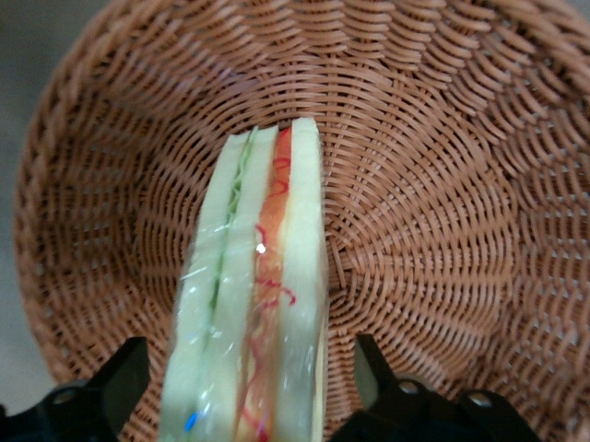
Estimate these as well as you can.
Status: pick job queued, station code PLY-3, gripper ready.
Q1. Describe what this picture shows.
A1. A plastic-wrapped sandwich on white bread sits in a round woven basket, with two black gripper fingers near the bottom edge.

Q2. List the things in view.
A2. Wrapped sandwich, wicker basket, gripper fingers

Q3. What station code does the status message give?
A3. The station code is PLY-3.

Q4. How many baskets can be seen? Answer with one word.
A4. One

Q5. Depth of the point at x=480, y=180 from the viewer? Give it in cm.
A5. 18.0

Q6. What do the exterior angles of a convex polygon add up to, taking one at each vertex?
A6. They add up to 360 degrees.

